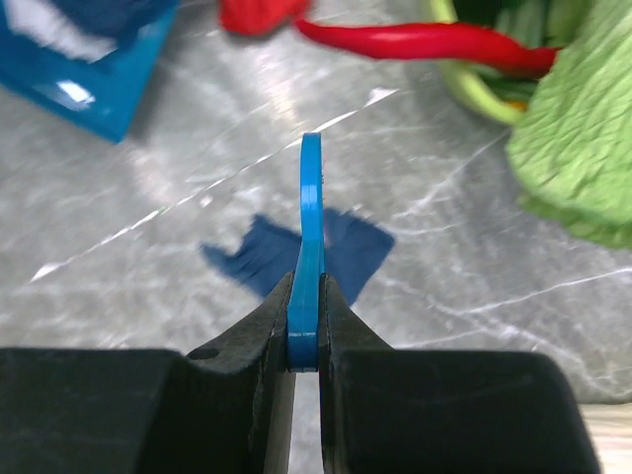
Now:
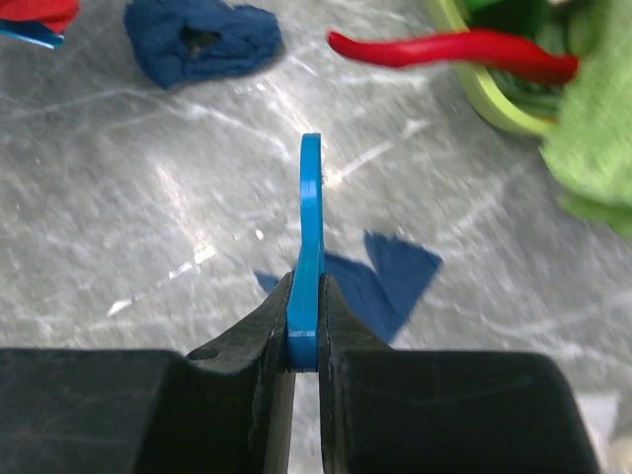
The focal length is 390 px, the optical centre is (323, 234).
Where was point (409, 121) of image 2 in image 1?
[374, 90]
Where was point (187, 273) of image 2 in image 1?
[123, 238]
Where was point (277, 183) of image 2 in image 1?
[227, 147]
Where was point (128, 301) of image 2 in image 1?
[57, 265]
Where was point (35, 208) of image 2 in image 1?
out of view
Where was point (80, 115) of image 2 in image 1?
out of view
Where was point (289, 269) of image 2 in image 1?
[237, 240]
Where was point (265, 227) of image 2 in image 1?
[210, 194]
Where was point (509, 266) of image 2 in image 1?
[460, 249]
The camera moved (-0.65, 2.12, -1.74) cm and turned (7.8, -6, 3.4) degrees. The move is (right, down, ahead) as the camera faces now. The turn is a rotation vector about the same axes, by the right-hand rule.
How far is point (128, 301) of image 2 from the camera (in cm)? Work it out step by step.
Match in image 1: (57, 265)
Lens distortion: small
Corrected for the turn = (57, 265) rotated by (-7.8, 6, -3.4) degrees = (112, 330)
Shift in y = 330 - 301 = 29 px
Pixels from centre = 330 - 234 = 96 px
Depth = (focal length * move down - pixels from centre * move ahead) / shift = (390 * 2.12 - 96 * (-1.74)) / 29 = (826.8 - (-167.04)) / 29 = 993.84 / 29 = 34.3 cm
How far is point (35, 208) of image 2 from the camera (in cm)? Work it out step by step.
Match in image 1: out of view, so can't triangulate
Depth ~ 34.2 cm
